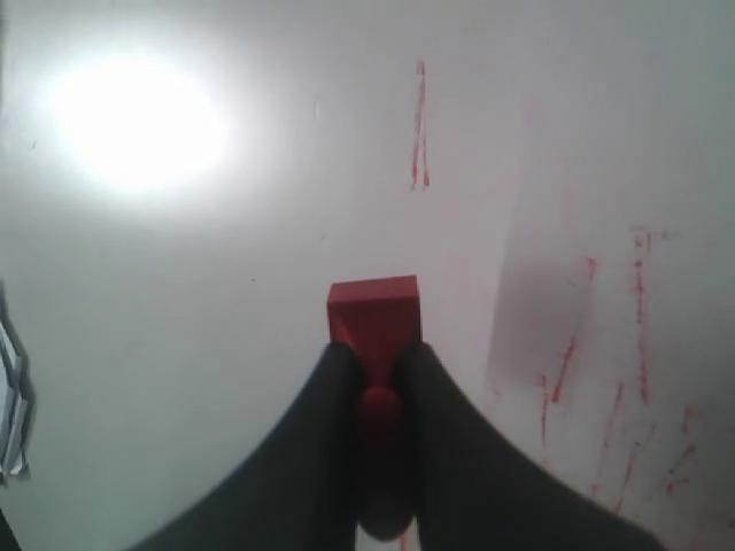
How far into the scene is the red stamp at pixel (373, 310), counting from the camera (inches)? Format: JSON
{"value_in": 5}

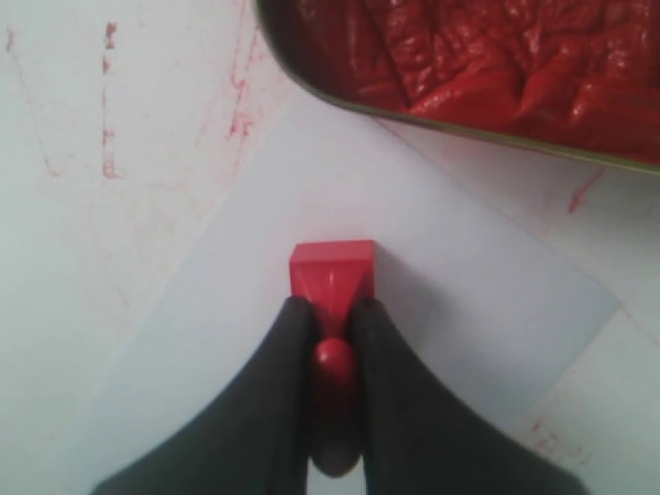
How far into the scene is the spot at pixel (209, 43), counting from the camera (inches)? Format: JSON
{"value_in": 5}

